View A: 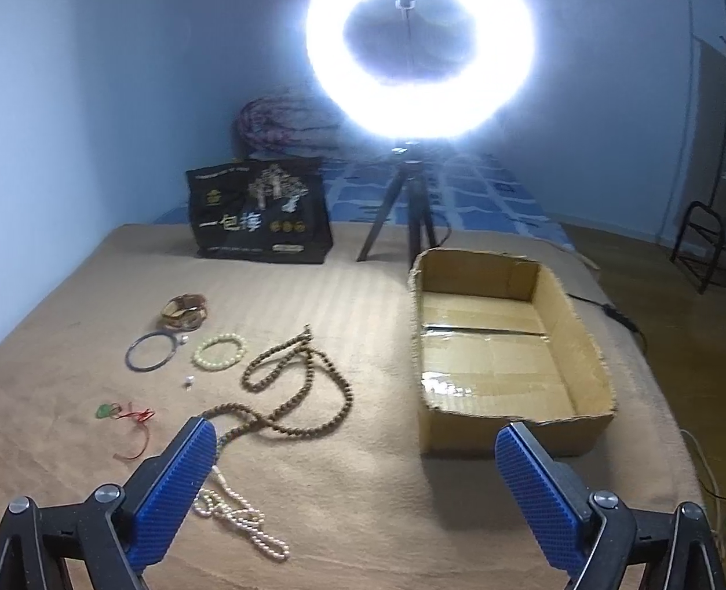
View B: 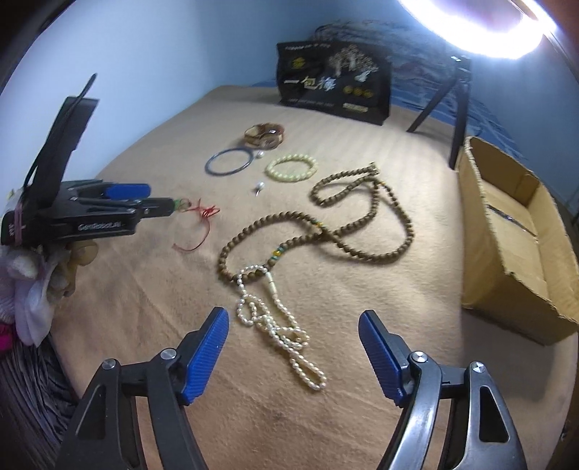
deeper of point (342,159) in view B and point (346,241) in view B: Point (342,159) in view B.
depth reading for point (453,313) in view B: 0.148m.
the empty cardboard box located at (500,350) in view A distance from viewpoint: 0.373m.
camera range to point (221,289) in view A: 0.490m.
